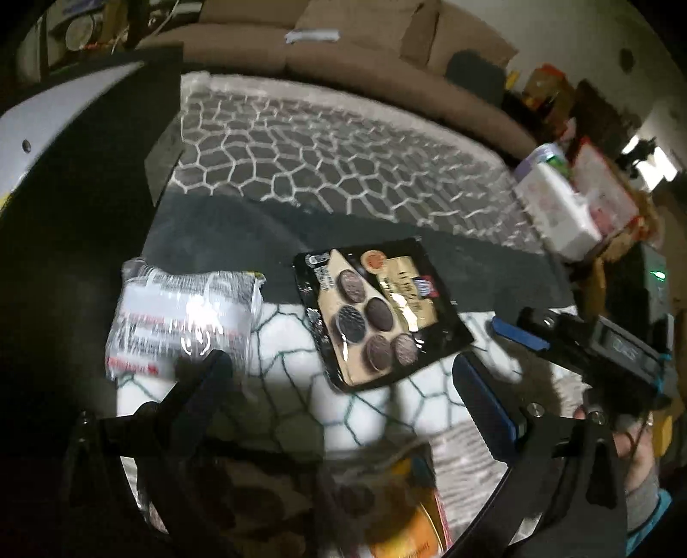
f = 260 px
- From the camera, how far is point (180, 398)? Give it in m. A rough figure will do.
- Approximately 0.07 m.
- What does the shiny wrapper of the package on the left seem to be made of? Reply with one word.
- Plastic
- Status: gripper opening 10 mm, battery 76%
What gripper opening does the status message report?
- The status message reports a gripper opening of 10 mm.
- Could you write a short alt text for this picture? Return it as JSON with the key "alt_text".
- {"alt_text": "Several packages lie on a patterned cloth in front of black gripper fingers, with a brown sofa in the background."}
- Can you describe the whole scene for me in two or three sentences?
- Several packages are laid out on a surface covered with a black, grey and white patterned cloth, with black gripper fingers reaching in from the bottom. Another black mechanical device is on the right, with a person's hand near it. A brown sofa and some clutter fill the background.
